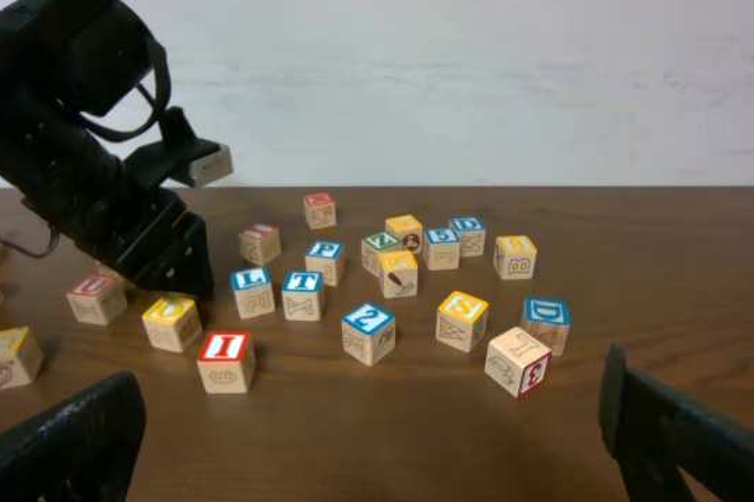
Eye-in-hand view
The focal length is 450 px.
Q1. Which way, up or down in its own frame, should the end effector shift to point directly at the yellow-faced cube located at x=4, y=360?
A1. Down.

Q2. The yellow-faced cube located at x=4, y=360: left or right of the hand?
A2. Left.

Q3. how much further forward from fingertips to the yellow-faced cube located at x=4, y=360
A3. 17.6 centimeters.

